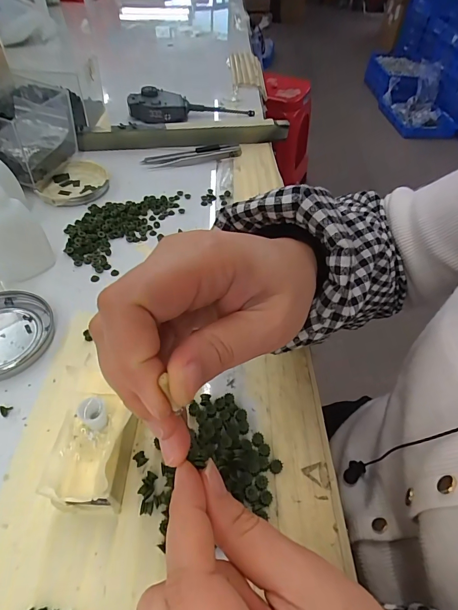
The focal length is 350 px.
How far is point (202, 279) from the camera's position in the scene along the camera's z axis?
12.9 centimetres

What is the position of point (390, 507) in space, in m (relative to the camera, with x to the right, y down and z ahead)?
(0.118, 0.148, 0.257)

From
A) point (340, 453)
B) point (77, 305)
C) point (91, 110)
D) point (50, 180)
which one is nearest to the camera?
point (77, 305)

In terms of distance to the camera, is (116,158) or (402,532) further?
(116,158)

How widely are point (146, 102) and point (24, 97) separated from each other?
0.546 feet

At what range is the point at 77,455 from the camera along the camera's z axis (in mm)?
189

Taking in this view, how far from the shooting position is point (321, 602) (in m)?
0.120

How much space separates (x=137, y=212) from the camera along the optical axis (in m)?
0.376

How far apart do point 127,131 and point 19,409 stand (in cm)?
36.4

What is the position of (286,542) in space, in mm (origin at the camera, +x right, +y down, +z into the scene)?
(22, 91, 135)

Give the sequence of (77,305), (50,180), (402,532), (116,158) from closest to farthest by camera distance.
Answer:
(402,532) < (77,305) < (50,180) < (116,158)

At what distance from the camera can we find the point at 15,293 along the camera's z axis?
29.0 centimetres

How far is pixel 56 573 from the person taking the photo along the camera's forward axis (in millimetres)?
182

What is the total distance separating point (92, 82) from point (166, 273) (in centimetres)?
51.3

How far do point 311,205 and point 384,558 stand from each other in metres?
0.247

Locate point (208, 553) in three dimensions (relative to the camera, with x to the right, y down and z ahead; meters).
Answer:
(-0.007, 0.082, 0.117)

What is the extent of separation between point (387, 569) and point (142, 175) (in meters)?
0.448

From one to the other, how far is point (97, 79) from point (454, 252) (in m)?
0.515

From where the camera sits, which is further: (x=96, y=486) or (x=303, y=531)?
(x=303, y=531)

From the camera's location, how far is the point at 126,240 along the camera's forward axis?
35.1cm

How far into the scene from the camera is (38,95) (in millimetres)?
396

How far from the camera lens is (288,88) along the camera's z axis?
5.104ft

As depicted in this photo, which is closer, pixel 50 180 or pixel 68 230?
pixel 68 230
